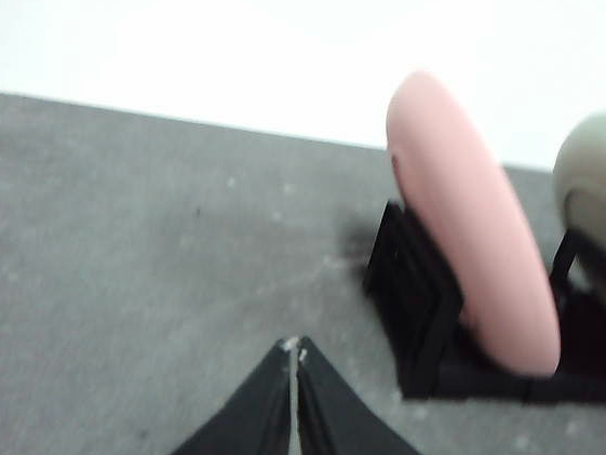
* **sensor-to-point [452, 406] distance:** 31 cm
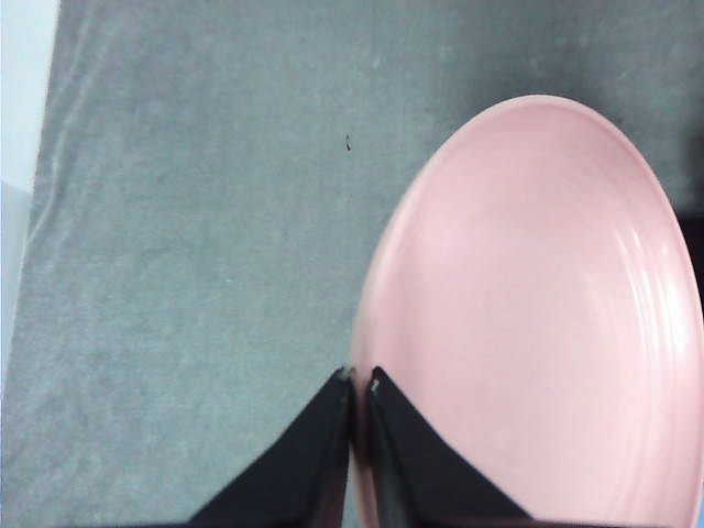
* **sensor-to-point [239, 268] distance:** 47 cm
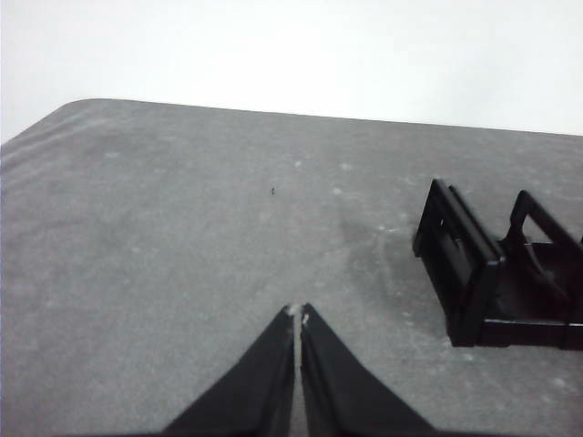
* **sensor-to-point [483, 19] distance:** 64 cm
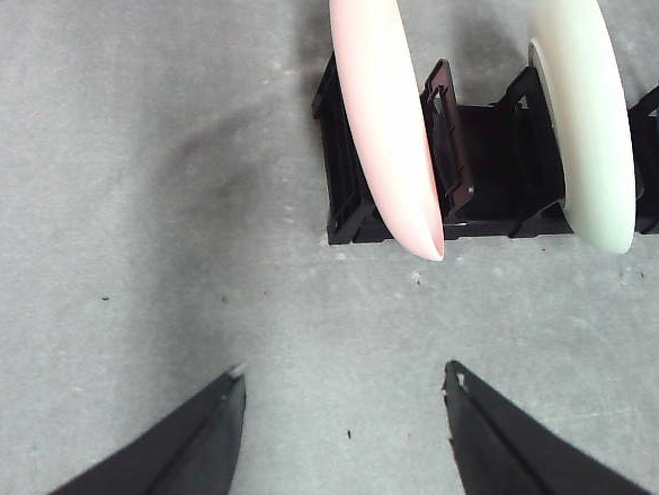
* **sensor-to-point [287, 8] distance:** 44 cm
